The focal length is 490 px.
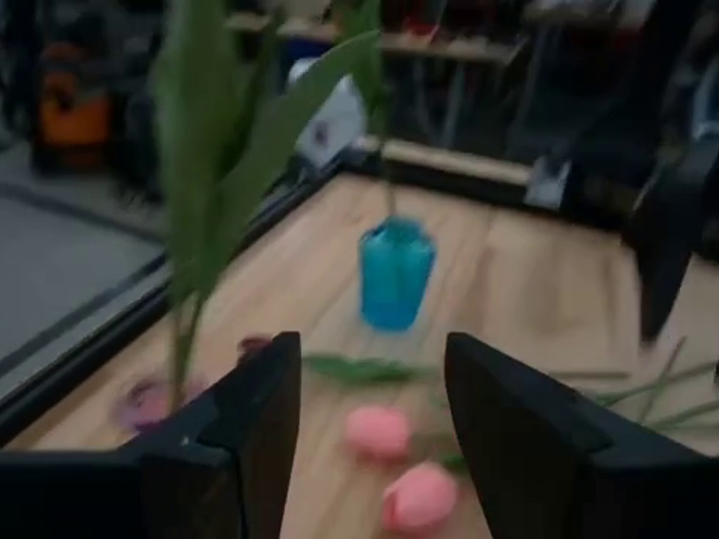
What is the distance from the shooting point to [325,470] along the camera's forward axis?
1.076 feet

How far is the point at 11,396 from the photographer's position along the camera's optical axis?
33.4 cm

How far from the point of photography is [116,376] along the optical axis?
380mm

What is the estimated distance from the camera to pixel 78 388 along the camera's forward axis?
1.200 feet

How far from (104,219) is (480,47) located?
83.46 inches

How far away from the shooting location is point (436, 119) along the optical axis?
324.0 cm

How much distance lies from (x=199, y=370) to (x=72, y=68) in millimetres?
2838

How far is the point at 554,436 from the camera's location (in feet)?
0.21

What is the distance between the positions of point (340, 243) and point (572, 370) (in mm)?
287

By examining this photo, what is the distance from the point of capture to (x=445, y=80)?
3.15 metres

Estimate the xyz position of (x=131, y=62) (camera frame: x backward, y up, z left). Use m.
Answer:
(-3.120, 1.368, 1.508)

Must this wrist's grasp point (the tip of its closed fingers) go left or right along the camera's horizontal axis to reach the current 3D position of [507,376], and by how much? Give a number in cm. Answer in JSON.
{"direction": "right", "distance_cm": 2.0}

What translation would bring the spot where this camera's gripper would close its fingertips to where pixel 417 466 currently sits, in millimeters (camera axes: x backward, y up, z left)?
(-228, -117, -35)

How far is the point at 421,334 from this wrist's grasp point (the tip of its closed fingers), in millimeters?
355

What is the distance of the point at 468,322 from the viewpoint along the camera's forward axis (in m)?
0.48

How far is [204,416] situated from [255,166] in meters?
0.10

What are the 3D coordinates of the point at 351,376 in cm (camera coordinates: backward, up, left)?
(-39.9, -8.8, 0.7)

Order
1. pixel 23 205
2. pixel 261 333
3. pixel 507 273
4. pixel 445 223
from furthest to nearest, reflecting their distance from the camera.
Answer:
pixel 23 205 > pixel 445 223 > pixel 507 273 > pixel 261 333

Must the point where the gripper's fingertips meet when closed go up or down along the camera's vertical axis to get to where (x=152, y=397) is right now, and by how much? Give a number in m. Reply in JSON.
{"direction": "down", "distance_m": 0.079}

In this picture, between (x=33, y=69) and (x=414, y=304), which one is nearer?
(x=414, y=304)

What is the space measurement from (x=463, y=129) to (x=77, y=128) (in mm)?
2303

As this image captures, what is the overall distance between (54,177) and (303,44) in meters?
1.68

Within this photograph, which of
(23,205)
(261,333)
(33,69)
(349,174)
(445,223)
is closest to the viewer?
(261,333)

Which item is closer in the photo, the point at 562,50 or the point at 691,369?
the point at 691,369

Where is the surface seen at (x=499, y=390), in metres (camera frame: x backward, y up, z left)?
(-0.080, -0.020, -0.023)

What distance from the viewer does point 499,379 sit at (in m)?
0.08

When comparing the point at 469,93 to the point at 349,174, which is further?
the point at 469,93
